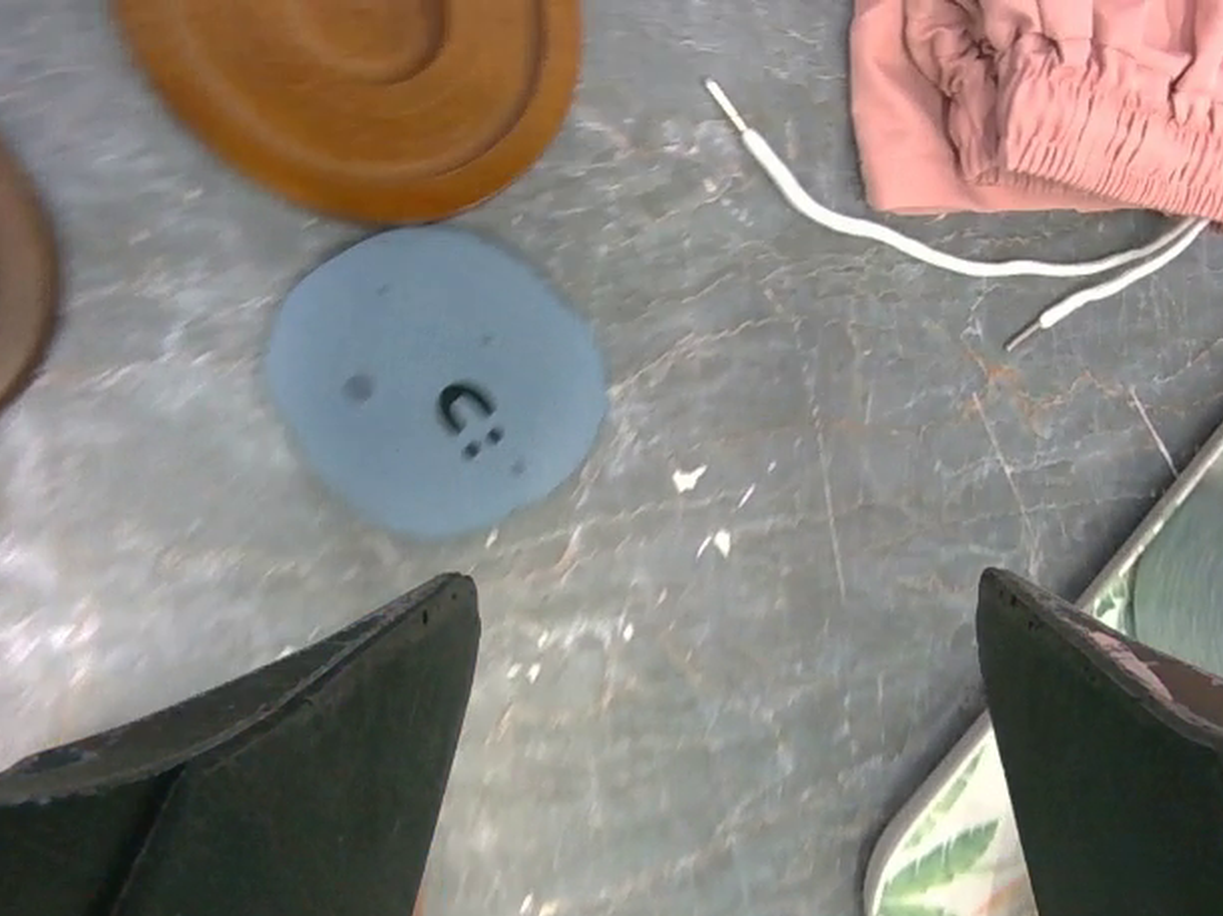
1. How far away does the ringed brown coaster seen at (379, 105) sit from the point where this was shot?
About 0.216 m.
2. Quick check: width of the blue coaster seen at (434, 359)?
About 0.085 m.
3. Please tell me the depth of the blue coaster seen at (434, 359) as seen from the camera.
About 0.237 m.
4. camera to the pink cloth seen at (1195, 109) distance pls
About 0.286 m.
